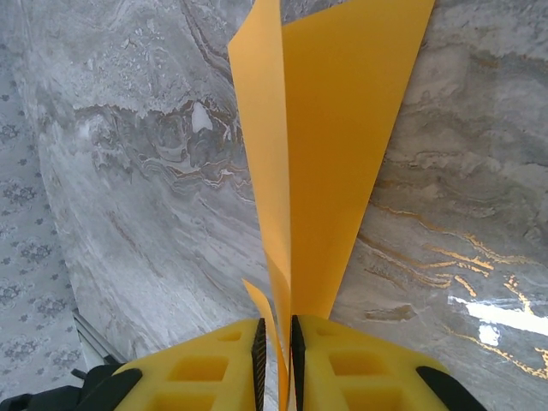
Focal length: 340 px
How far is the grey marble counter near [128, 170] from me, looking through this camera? The grey marble counter near [128, 170] sits about 300 millimeters away.
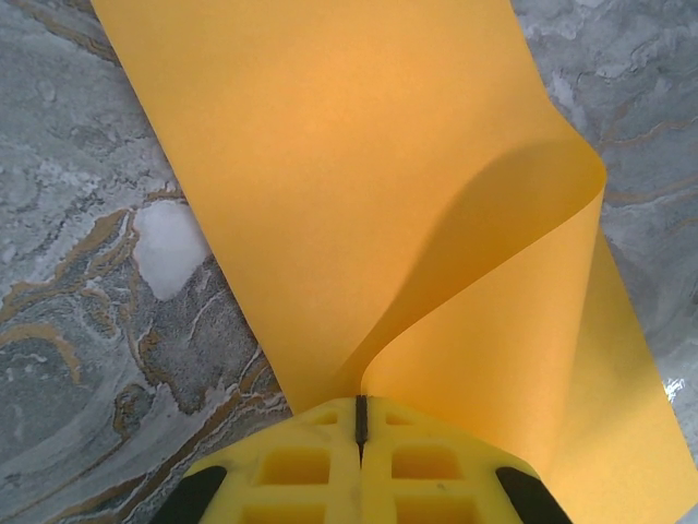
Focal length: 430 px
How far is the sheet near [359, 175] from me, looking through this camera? The sheet near [359, 175] sits about 96 millimeters away.
